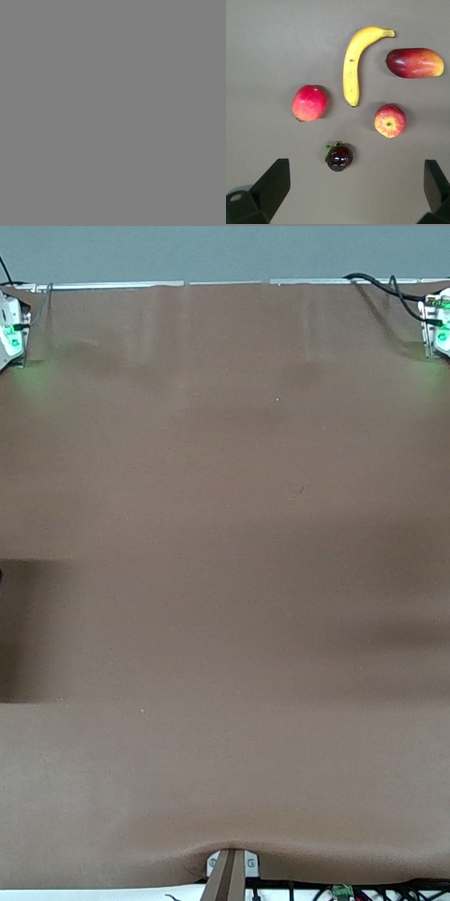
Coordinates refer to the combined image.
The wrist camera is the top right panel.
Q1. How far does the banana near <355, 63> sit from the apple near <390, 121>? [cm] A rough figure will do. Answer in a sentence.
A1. The distance from the apple near <390, 121> to the banana near <355, 63> is 15 cm.

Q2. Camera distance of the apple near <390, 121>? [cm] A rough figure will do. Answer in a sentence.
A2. The camera's distance to the apple near <390, 121> comes out to 48 cm.

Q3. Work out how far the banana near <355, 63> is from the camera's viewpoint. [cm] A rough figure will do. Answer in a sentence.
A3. The depth of the banana near <355, 63> is 50 cm.

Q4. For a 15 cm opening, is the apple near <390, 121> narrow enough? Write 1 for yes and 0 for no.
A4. 1

